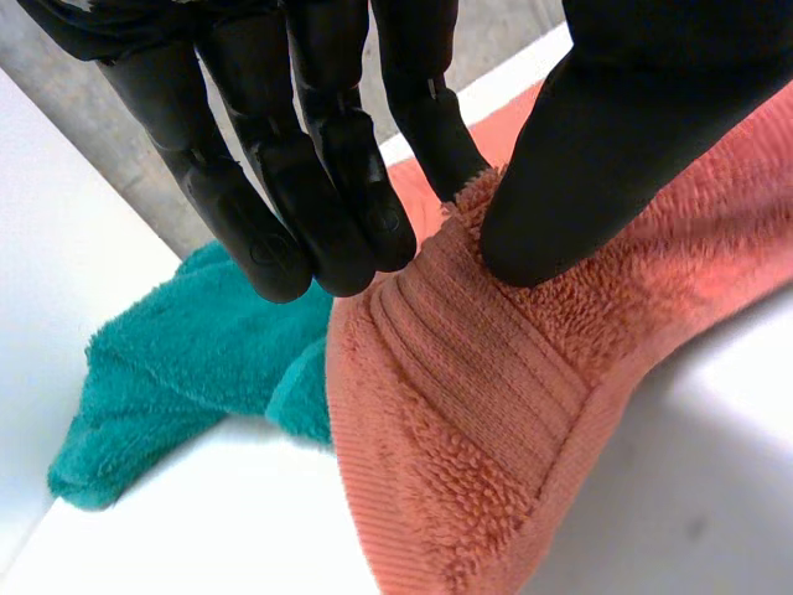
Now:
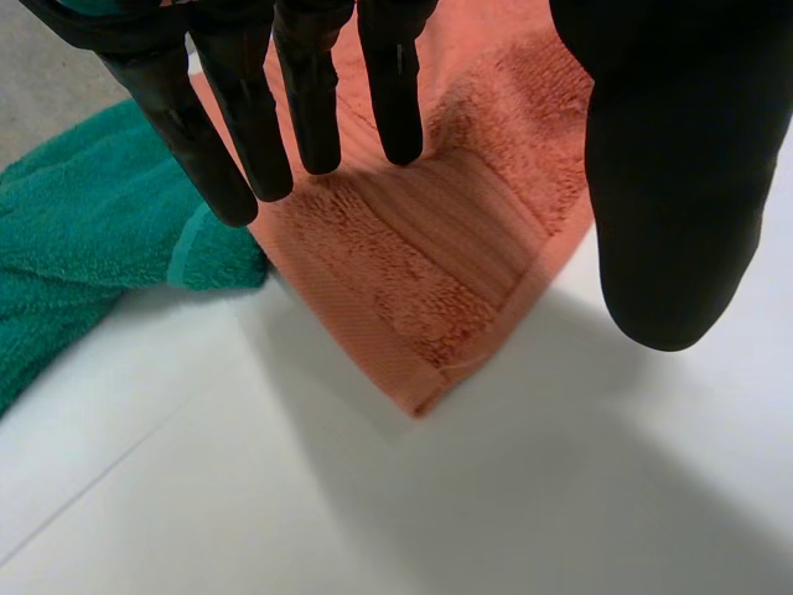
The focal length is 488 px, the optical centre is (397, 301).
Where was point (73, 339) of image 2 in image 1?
[188, 438]
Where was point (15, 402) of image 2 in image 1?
[129, 489]
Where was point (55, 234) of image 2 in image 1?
[182, 347]
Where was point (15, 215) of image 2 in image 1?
[164, 317]
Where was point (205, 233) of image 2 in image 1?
[303, 384]
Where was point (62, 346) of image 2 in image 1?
[178, 443]
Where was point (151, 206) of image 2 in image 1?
[270, 332]
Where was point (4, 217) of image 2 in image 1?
[155, 318]
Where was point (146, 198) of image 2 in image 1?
[270, 321]
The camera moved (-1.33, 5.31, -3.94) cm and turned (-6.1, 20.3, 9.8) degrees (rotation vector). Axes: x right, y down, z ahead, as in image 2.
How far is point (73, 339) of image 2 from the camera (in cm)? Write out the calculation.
Match in image 1: (188, 438)
Lens distortion: small
With the camera's turn undone = (188, 438) rotated by (6.1, -20.3, -9.8) degrees = (-21, 467)
Shift in y = 467 - 339 = 128 px
Pixels from centre = 467 - 301 = 166 px
Depth = (focal length · move down - pixels from centre · move ahead) / shift = (488 · 5.31 - 166 · (-3.94)) / 128 = (2591.28 - (-654.04)) / 128 = 3245.32 / 128 = 25.4 cm
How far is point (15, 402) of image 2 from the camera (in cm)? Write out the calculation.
Match in image 1: (129, 489)
Lens distortion: small
With the camera's turn undone = (129, 489) rotated by (6.1, -20.3, -9.8) degrees = (-94, 548)
Shift in y = 548 - 402 = 146 px
Pixels from centre = 548 - 301 = 247 px
Depth = (focal length · move down - pixels from centre · move ahead) / shift = (488 · 5.31 - 247 · (-3.94)) / 146 = (2591.28 - (-973.18)) / 146 = 3564.46 / 146 = 24.4 cm
